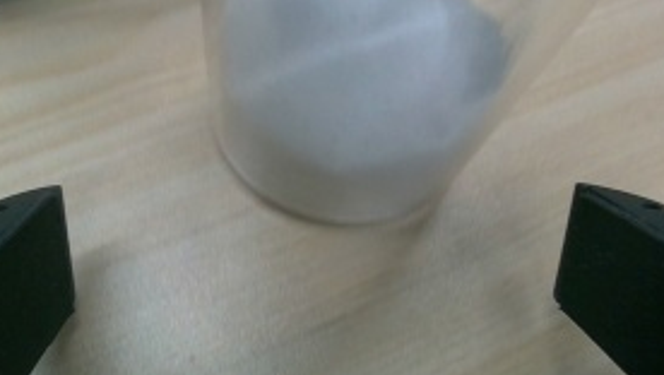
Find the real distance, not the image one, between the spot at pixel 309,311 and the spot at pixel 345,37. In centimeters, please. 7
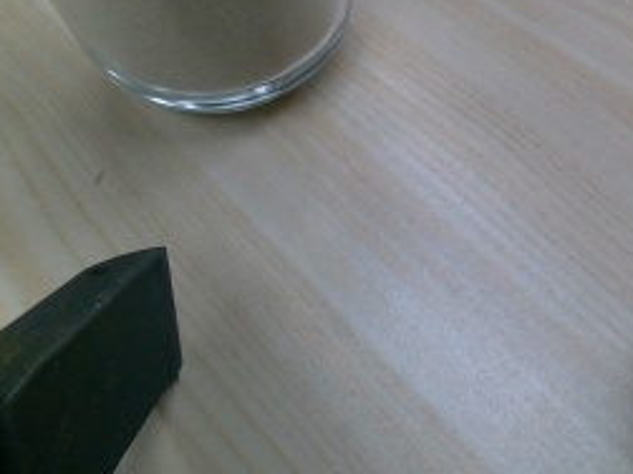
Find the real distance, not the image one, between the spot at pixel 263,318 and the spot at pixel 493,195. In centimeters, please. 4
